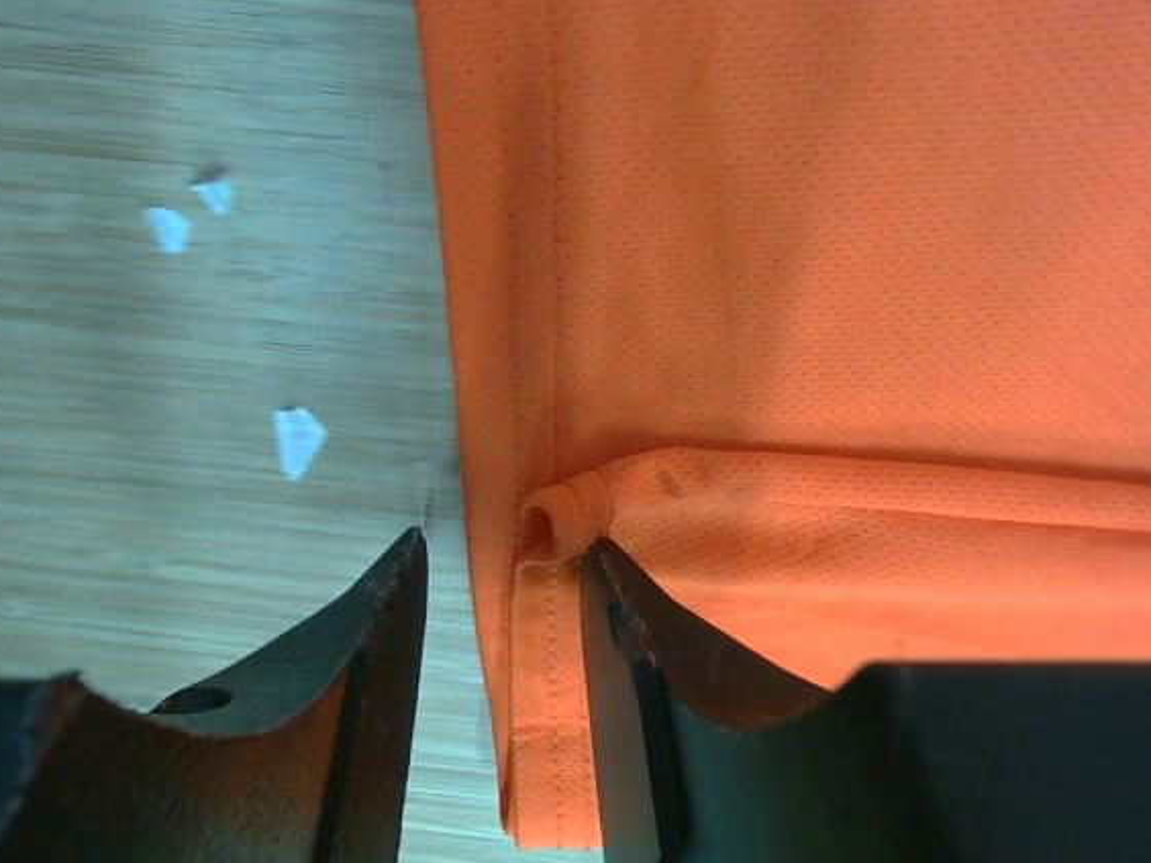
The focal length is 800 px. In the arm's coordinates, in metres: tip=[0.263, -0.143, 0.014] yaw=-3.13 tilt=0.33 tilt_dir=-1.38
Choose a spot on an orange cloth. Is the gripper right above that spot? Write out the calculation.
Orange cloth: pixel (813, 239)
Spot straight below the gripper: (508, 556)
Offset right in the image ≈ 0.045 m
Offset up in the image ≈ 0.060 m
Image right, in the arm's axes = (cos(yaw), sin(yaw)) = (cos(-3.13), sin(-3.13)) = (-1.000, -0.012)
Image up, in the arm's axes = (-sin(yaw), cos(yaw)) = (0.012, -1.000)
Move = offset right × image right + offset up × image up = 0.045 × (-1.000, -0.012) + 0.060 × (0.012, -1.000) = (-0.044, -0.061) m
Target = tip + move = (0.263, -0.143) + (-0.044, -0.061) = (0.219, -0.204) m
Length of the move = √((-0.044)² + (-0.061)²) = 0.075 m
Lined up (within 0.02 m)? 0.075 ≥ 0.02, so no
